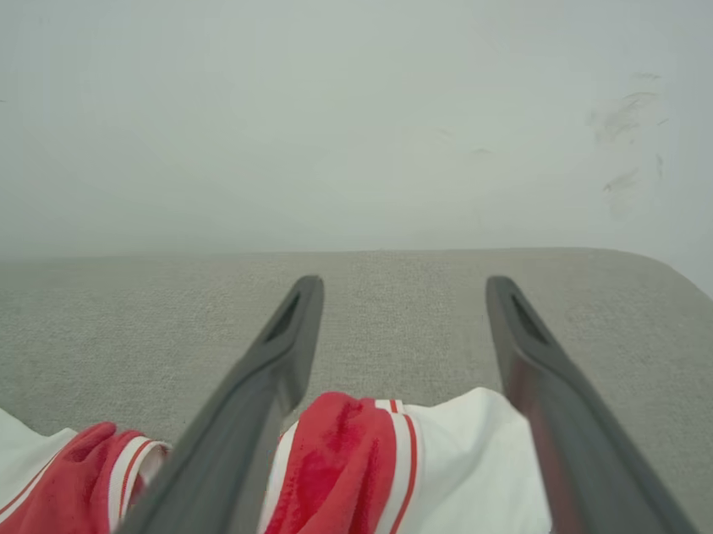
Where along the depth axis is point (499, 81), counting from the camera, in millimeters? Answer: About 504 mm
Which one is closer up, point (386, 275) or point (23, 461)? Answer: Point (23, 461)
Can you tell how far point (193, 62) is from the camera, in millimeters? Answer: About 527 mm
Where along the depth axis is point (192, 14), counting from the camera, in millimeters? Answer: About 500 mm
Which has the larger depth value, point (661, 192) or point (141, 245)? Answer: Point (141, 245)
